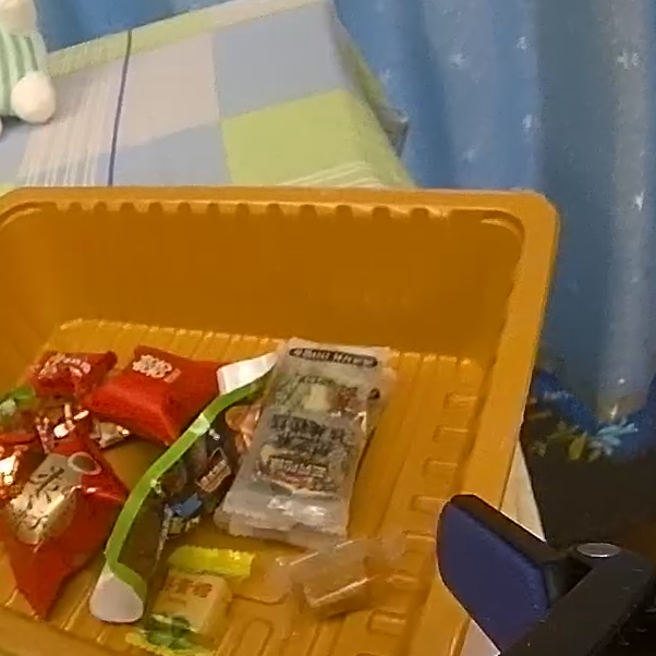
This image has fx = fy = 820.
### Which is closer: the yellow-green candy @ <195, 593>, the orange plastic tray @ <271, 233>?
The yellow-green candy is in front.

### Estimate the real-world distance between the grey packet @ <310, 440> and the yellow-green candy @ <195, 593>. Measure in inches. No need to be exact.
I get 3 inches.

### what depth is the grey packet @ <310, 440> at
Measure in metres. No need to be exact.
Maybe 0.29 metres.

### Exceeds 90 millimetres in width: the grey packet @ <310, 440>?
Nope

